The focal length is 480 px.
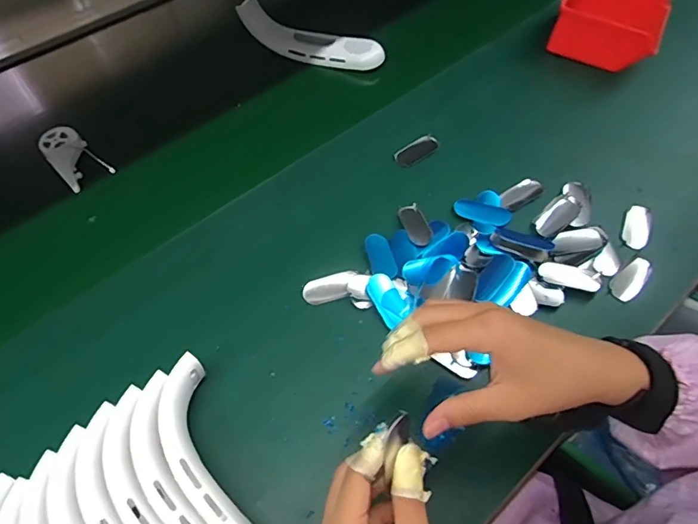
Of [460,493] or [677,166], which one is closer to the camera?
[460,493]

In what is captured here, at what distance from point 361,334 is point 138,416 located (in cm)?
19.8

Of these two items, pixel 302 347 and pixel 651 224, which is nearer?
pixel 302 347

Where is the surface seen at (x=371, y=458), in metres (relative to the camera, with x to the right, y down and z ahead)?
(0.013, 0.116, 0.282)

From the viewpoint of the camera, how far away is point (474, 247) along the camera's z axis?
490 mm

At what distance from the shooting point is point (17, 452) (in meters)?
0.36

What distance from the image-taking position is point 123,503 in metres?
0.33

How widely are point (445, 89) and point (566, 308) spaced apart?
1.020 ft

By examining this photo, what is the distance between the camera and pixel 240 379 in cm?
42.0

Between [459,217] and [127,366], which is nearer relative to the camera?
[127,366]

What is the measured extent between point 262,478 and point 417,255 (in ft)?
0.80

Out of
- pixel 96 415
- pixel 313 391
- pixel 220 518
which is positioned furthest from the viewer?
pixel 313 391

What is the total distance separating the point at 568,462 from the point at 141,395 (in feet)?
1.55

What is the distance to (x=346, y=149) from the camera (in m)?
0.55

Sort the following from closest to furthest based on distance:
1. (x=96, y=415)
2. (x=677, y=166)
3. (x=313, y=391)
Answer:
(x=96, y=415)
(x=313, y=391)
(x=677, y=166)

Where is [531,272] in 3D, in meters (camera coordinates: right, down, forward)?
(0.180, 0.010, 0.471)

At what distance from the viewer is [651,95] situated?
611 mm

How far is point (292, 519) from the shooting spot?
14.57 inches

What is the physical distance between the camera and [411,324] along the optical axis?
315 mm

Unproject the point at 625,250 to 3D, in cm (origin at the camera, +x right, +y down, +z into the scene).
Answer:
(28.2, -1.2, 48.9)

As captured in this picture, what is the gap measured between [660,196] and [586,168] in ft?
0.27

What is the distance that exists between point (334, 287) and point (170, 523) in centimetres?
23.1

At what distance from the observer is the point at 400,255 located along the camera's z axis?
0.48 meters
